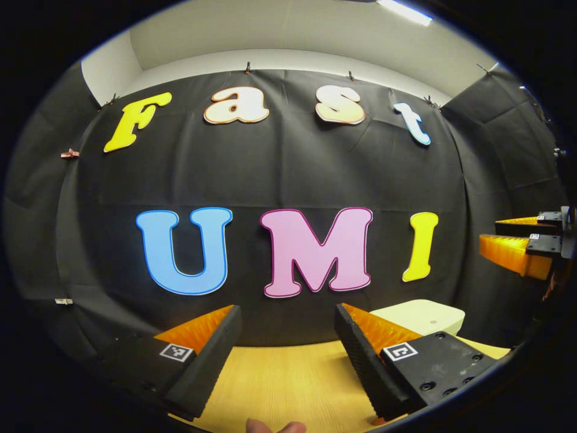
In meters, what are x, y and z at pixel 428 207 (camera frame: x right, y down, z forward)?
(0.564, -0.048, 0.629)

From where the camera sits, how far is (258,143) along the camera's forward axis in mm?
571

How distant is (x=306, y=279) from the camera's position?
0.561 meters

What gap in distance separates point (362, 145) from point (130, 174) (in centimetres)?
84.4

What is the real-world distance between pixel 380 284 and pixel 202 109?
965 mm

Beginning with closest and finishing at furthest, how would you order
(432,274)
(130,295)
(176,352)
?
(176,352)
(130,295)
(432,274)

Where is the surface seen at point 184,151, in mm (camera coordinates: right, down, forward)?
(-342, -246, 538)

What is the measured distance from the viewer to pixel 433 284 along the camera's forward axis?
2.033ft

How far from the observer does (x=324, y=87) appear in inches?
24.22

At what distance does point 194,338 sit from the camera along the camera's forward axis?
0.079 metres

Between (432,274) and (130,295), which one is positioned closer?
(130,295)

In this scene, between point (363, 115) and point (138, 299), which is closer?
point (138, 299)

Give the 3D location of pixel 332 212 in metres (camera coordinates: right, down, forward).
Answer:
(0.135, -0.014, 0.584)

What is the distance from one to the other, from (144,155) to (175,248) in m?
0.399

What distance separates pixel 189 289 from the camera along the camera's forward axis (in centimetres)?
49.4

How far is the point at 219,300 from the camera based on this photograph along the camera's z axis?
0.528m

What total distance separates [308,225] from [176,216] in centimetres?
40.2

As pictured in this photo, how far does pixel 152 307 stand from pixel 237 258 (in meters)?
0.407

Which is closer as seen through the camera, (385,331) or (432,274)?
(385,331)

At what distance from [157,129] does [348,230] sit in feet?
2.620

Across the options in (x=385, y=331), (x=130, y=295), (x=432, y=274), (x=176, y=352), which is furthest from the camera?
(x=432, y=274)

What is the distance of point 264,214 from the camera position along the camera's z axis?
1.831 ft

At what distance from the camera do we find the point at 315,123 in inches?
23.50
